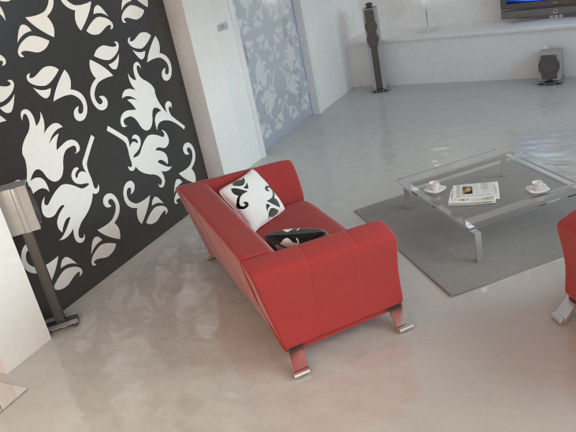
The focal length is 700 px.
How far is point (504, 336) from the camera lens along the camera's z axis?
405 centimetres

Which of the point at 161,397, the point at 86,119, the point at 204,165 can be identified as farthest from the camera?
the point at 204,165

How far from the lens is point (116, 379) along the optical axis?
4457mm

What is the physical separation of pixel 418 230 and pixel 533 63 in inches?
168

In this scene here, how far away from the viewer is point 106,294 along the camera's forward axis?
5.54 m

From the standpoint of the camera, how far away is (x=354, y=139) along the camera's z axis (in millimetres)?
7777

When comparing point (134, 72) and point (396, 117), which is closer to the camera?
point (134, 72)

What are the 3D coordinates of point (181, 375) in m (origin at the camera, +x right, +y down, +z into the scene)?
(-0.65, 0.98, 4.35)

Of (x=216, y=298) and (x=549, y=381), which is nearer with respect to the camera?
(x=549, y=381)

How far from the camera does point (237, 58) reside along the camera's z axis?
24.0ft

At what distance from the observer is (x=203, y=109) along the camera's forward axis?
6.61 m

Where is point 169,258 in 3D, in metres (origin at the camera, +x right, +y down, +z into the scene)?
(-0.99, 0.35, 5.92)

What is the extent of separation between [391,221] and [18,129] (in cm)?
289

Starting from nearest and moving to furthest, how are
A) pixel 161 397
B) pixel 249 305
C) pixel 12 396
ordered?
1. pixel 161 397
2. pixel 12 396
3. pixel 249 305

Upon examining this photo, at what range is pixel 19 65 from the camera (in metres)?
4.99

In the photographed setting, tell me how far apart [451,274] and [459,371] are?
1.04 m

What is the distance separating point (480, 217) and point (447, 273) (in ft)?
1.53

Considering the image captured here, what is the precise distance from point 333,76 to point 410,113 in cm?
148

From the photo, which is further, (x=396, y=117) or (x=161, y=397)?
(x=396, y=117)

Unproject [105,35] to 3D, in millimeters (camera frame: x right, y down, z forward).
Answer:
(-1457, -1453, 5690)

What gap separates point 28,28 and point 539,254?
3930 millimetres

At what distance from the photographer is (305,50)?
867cm

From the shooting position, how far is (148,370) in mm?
4474
